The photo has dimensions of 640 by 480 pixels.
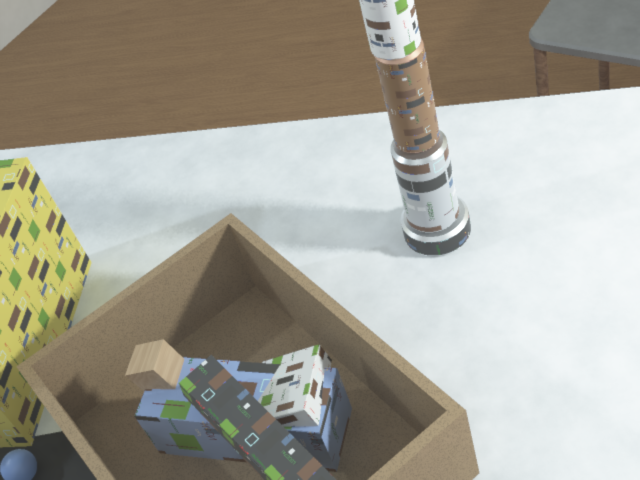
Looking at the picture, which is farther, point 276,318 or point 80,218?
point 80,218

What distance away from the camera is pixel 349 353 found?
104.1cm

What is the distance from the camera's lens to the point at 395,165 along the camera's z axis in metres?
1.10

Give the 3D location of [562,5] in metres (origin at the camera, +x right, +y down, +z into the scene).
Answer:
(0.552, -0.533, 2.158)

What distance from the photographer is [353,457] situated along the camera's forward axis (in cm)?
101.0

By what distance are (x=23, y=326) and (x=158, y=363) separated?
8.47 inches

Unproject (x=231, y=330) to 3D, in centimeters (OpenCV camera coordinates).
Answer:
(-10.9, 11.1, 116.7)

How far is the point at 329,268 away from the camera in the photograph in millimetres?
1204

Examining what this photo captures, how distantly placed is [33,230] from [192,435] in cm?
34.3

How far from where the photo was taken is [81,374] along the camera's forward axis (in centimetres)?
109.7

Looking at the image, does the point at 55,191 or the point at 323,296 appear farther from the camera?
the point at 55,191

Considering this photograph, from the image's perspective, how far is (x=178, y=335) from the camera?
1165mm

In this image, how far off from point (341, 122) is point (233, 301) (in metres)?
0.35

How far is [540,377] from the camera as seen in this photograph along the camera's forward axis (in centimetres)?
102.7

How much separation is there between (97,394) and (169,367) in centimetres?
15.4

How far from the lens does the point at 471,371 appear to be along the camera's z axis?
1052 mm

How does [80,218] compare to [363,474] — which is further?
[80,218]
